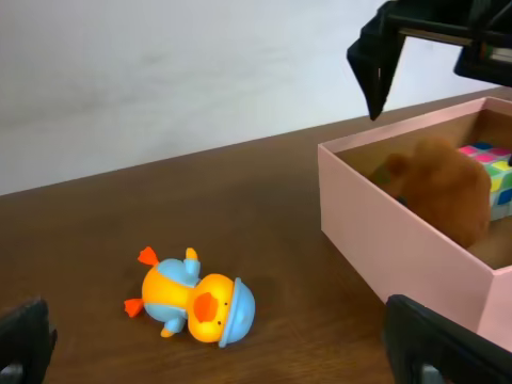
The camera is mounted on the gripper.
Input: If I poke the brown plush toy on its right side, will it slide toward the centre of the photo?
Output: Yes
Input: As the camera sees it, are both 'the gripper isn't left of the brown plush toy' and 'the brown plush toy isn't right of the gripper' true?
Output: No
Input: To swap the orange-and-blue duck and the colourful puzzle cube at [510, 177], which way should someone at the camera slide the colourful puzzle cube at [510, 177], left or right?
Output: Left
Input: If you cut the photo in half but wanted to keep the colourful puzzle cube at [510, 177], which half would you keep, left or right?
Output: Right
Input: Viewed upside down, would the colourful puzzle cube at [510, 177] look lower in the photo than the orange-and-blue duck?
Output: Yes
